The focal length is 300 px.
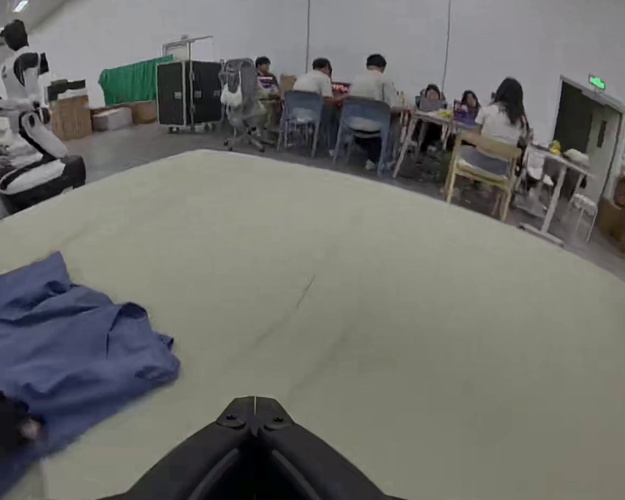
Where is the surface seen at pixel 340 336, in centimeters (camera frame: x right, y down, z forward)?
(4.0, 11.3, 39.2)

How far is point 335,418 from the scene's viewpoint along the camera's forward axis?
0.286 m

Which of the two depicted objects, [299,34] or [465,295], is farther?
[299,34]

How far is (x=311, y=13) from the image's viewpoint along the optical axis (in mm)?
4847

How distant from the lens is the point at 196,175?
37.63 inches

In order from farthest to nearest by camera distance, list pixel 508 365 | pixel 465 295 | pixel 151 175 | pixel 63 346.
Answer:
pixel 151 175 > pixel 465 295 > pixel 508 365 > pixel 63 346

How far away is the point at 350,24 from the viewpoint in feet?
15.499

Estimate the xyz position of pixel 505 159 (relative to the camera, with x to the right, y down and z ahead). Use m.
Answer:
(1.573, -0.736, 2.133)

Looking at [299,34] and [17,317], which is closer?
[17,317]

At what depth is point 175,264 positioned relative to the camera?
48.6 cm

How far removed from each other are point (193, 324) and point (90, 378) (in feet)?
0.499

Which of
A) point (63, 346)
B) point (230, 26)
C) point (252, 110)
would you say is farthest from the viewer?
point (230, 26)

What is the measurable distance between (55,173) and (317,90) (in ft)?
8.606

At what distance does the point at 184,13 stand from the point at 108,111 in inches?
122.66

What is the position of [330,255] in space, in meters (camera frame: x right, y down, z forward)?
(0.034, 0.010, 0.576)

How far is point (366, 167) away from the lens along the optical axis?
339.7cm

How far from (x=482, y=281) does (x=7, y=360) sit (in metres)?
0.809

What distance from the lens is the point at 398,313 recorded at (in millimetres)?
449

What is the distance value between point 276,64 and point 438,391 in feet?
21.907

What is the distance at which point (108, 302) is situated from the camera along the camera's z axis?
36.2 cm

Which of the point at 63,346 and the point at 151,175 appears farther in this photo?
the point at 151,175

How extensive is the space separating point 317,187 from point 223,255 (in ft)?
1.597

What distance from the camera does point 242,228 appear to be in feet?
2.086
